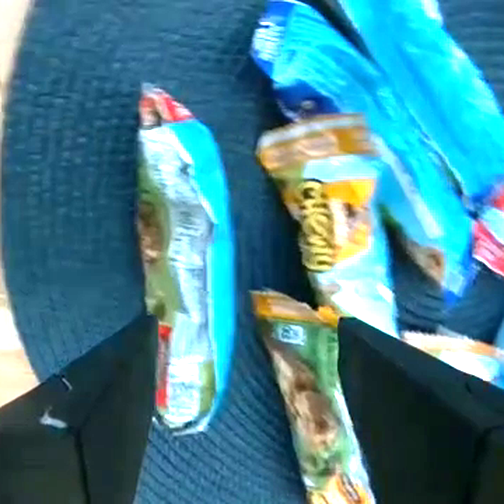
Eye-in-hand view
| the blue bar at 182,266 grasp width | 0.033 metres |
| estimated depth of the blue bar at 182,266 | 0.152 metres |
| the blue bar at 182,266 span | 0.118 metres |
